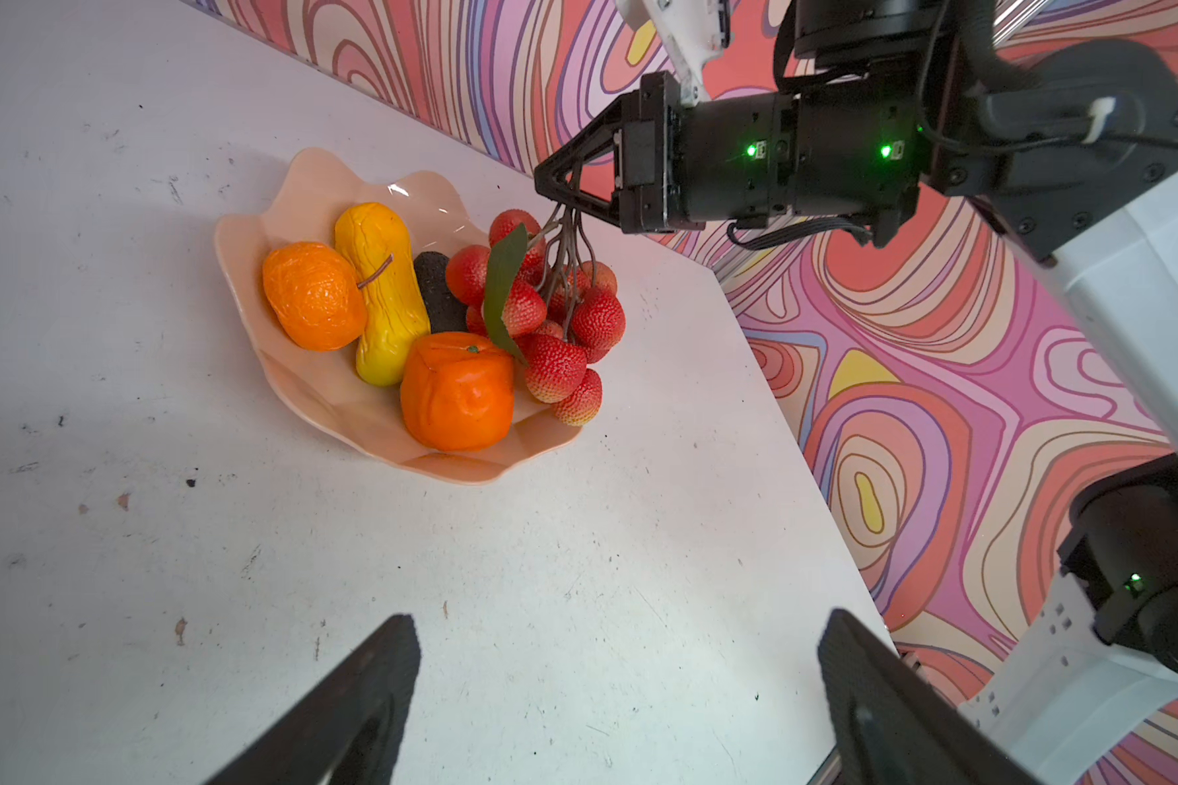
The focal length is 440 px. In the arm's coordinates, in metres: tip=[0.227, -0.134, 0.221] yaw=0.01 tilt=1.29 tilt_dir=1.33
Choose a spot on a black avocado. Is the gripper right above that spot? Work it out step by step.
Black avocado: pixel (435, 288)
Going straight down, the gripper lands at: (321, 745)
Error right in the picture ≈ -0.035 m (measured in the arm's xy plane; from this camera angle, the point appears right of the landing spot)
Error up in the picture ≈ 0.255 m
Picture right, in the arm's axes = (cos(yaw), sin(yaw)) = (cos(0.01), sin(0.01)) = (1.000, 0.010)
Picture up, in the arm's axes = (-sin(yaw), cos(yaw)) = (-0.010, 1.000)
Move = error right × picture right + error up × picture up = -0.035 × (1.000, 0.010) + 0.255 × (-0.010, 1.000) = (-0.038, 0.255) m
Goal = tip + move = (0.227, -0.134) + (-0.038, 0.255) = (0.189, 0.121) m
Length of the move = √((-0.038)² + 0.255²) = 0.258 m
Lined up (within 0.02 m)? 0.258 ≥ 0.02, so no
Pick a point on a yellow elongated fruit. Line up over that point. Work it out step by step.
Yellow elongated fruit: pixel (380, 288)
Going straight down, the gripper lands at: (321, 745)
Error right in the picture ≈ -0.067 m (measured in the arm's xy plane; from this camera angle, the point appears right of the landing spot)
Error up in the picture ≈ 0.219 m
Picture right, in the arm's axes = (cos(yaw), sin(yaw)) = (cos(0.01), sin(0.01)) = (1.000, 0.010)
Picture up, in the arm's axes = (-sin(yaw), cos(yaw)) = (-0.010, 1.000)
Move = error right × picture right + error up × picture up = -0.067 × (1.000, 0.010) + 0.219 × (-0.010, 1.000) = (-0.069, 0.218) m
Goal = tip + move = (0.227, -0.134) + (-0.069, 0.218) = (0.158, 0.084) m
Length of the move = √((-0.069)² + 0.218²) = 0.229 m
Lined up already (within 0.02 m)? 0.229 ≥ 0.02, so no
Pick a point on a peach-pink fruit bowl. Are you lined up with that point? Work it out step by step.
Peach-pink fruit bowl: pixel (318, 185)
Going straight down, the gripper lands at: (321, 745)
Error right in the picture ≈ -0.127 m
Error up in the picture ≈ 0.277 m
Picture right, in the arm's axes = (cos(yaw), sin(yaw)) = (cos(0.01), sin(0.01)) = (1.000, 0.010)
Picture up, in the arm's axes = (-sin(yaw), cos(yaw)) = (-0.010, 1.000)
Move = error right × picture right + error up × picture up = -0.127 × (1.000, 0.010) + 0.277 × (-0.010, 1.000) = (-0.130, 0.276) m
Goal = tip + move = (0.227, -0.134) + (-0.130, 0.276) = (0.097, 0.142) m
Length of the move = √((-0.130)² + 0.276²) = 0.305 m
Lined up (within 0.02 m)? 0.305 ≥ 0.02, so no
